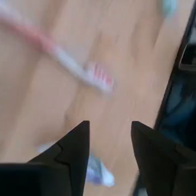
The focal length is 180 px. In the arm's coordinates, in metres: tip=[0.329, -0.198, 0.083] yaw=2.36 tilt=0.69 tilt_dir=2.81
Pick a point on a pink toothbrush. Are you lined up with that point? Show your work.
Pink toothbrush: at (56, 52)
Where the gripper would land if it went straight down: (55, 114)
Offset right in the image ≈ 0.000 m
Offset up in the image ≈ 0.061 m
Image right, in the arm's axes = (cos(yaw), sin(yaw)) = (cos(2.36), sin(2.36)) = (-0.710, 0.704)
Image up, in the arm's axes = (-sin(yaw), cos(yaw)) = (-0.704, -0.710)
Move = offset right × image right + offset up × image up = 0.000 × (-0.710, 0.704) + 0.061 × (-0.704, -0.710) = (-0.043, -0.043) m
Goal = tip + move = (0.329, -0.198) + (-0.043, -0.043) = (0.286, -0.241) m
Length of the move = √((-0.043)² + (-0.043)²) = 0.061 m
Lined up (within 0.02 m)? 0.061 ≥ 0.02, so no
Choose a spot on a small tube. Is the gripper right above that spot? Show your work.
Small tube: at (95, 171)
Where the gripper would land if it went straight down: (55, 114)
Offset right in the image ≈ 0.037 m
Offset up in the image ≈ -0.064 m
Image right, in the arm's axes = (cos(yaw), sin(yaw)) = (cos(2.36), sin(2.36)) = (-0.710, 0.704)
Image up, in the arm's axes = (-sin(yaw), cos(yaw)) = (-0.704, -0.710)
Move = offset right × image right + offset up × image up = 0.037 × (-0.710, 0.704) + (-0.064) × (-0.704, -0.710) = (0.019, 0.071) m
Goal = tip + move = (0.329, -0.198) + (0.019, 0.071) = (0.348, -0.127) m
Length of the move = √(0.019² + 0.071²) = 0.073 m
Lined up (within 0.02 m)? 0.073 ≥ 0.02, so no
